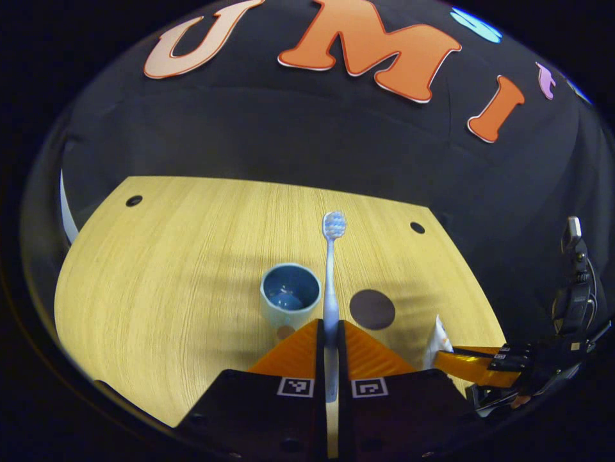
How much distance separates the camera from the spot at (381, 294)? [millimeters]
around 367 millimeters
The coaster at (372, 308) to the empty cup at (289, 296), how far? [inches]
around 6.1 inches
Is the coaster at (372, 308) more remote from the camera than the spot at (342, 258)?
no
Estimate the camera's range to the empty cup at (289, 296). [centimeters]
around 31.4 centimeters
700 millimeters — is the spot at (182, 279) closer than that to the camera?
yes
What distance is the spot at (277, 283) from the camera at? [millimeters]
around 301 millimeters
